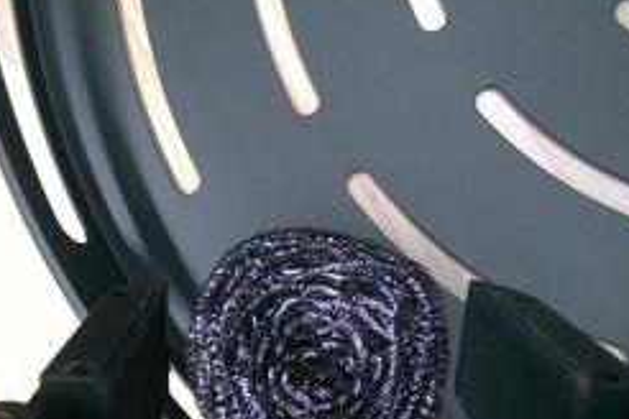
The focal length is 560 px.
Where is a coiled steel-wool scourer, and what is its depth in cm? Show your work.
Position in the image: (320, 353)
Endpoints: (192, 336), (446, 381)
Size in pixels = √((446 - 192)² + (381 - 336)²) = 258 px
Actual size ≈ 4.5 cm
Depth = focal length × actual size / size in pixels = 560 × 4.5 / 258 = 9.8 cm
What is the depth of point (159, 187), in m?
0.163
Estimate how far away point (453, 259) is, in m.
0.149
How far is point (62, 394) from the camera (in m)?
0.067
